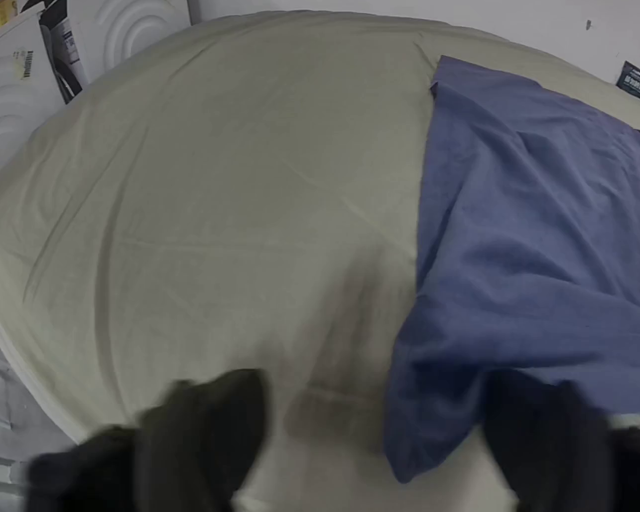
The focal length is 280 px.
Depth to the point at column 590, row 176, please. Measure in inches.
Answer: 7.0 inches
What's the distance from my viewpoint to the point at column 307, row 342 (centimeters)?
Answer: 13.8 centimeters
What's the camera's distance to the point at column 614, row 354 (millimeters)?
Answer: 106 millimeters
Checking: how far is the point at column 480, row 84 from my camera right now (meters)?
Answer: 0.289 meters
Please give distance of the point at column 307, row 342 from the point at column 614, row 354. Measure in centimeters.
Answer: 19.7 centimeters
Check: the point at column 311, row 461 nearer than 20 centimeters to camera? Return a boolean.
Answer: true
